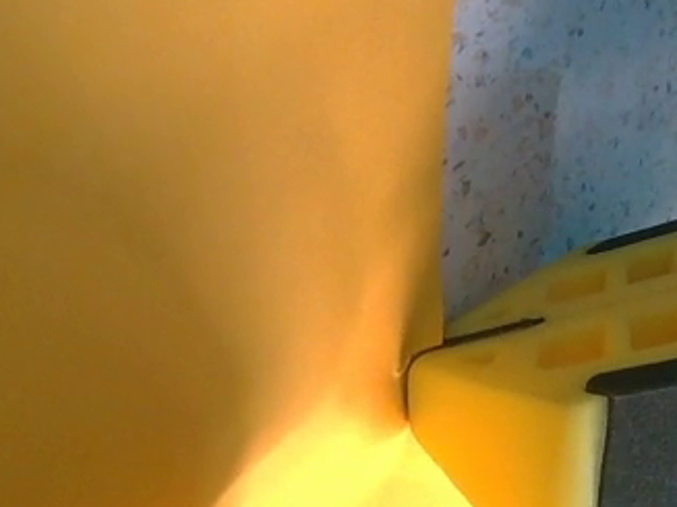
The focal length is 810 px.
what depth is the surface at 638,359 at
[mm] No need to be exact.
The distance between the camera and the surface at 638,359 comes out to 106 mm.

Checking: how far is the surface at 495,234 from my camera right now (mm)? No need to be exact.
The surface at 495,234 lies at roughly 140 mm from the camera.

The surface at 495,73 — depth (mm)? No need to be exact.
The surface at 495,73 has a depth from the camera of 128 mm.

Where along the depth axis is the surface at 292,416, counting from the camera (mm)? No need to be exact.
From where the picture was taken, the surface at 292,416 is about 120 mm away.

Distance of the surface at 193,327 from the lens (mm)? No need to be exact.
Seen from the camera, the surface at 193,327 lies at a depth of 104 mm.

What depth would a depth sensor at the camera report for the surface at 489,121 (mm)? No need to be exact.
The surface at 489,121 appears at a camera distance of 130 mm.

